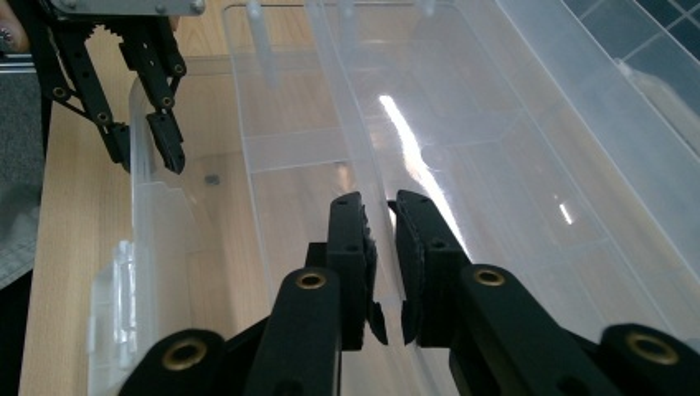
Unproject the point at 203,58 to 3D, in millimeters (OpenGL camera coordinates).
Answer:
(-103, 99, -254)

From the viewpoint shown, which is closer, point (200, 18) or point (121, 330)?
point (121, 330)

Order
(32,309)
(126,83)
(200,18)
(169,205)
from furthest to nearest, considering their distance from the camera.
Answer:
(200,18), (126,83), (32,309), (169,205)

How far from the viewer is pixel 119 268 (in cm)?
17.4

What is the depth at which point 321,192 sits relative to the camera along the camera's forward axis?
0.32 m

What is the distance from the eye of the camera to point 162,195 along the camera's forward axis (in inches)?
8.15

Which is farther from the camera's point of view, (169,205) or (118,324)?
(169,205)

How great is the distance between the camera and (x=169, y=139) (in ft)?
0.76

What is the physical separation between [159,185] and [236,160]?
0.442 feet

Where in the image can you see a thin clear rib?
(347, 99)

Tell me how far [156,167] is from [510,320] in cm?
24.5

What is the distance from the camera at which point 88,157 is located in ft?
1.01

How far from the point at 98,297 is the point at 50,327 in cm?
7.2

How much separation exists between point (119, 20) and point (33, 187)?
0.28 metres

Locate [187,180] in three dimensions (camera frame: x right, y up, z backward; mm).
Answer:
(-143, 15, -315)

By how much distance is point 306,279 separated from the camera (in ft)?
0.23

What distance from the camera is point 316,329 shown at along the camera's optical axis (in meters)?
0.06

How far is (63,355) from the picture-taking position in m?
0.23
